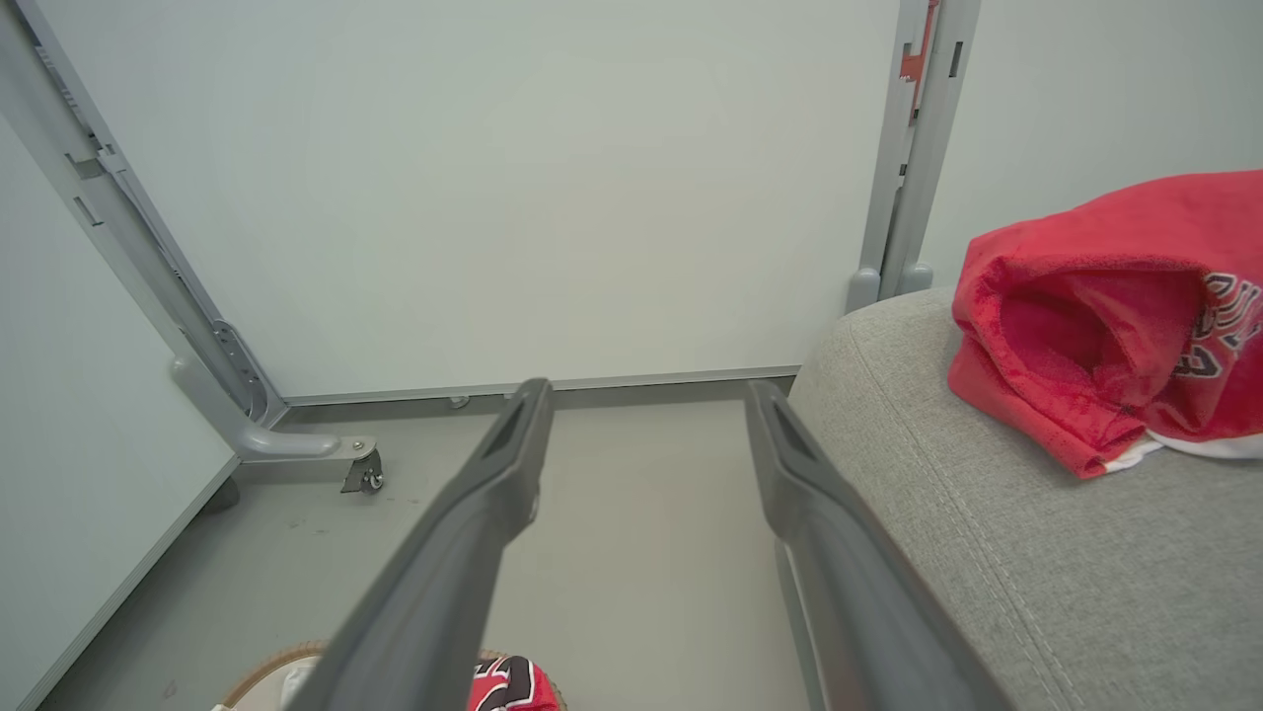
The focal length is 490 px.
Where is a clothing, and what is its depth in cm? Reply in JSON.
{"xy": [1107, 307], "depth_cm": 20.8}
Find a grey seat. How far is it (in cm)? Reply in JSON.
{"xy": [1093, 576], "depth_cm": 19.3}
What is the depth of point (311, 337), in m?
0.75
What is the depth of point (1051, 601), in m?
0.20
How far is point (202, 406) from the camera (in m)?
0.65
